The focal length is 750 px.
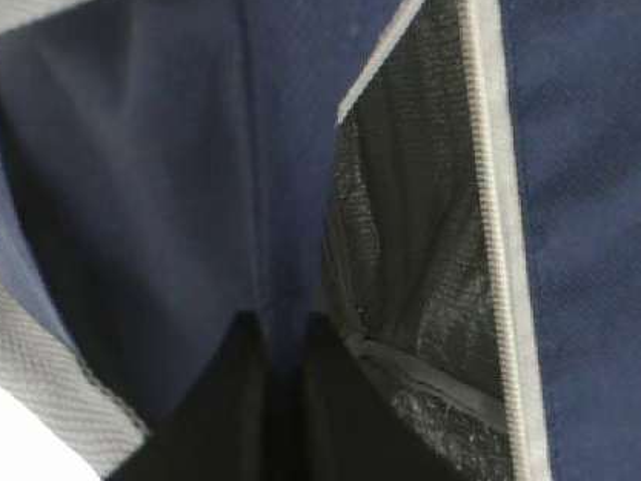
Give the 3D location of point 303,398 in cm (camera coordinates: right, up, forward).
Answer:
(-0.2, -2.0, 9.5)

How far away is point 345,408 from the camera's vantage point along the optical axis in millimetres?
90

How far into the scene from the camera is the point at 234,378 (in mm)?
95

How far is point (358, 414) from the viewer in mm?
89

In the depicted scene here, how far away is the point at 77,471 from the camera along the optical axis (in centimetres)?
31.7

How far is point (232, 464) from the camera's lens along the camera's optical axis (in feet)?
0.250

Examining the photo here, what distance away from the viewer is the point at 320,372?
0.323ft

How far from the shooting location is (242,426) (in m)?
0.084

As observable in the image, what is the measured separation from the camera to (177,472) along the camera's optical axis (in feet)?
0.243

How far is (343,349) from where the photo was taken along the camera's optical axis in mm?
107

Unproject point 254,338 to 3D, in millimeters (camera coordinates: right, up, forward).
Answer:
(-9, -14, 108)
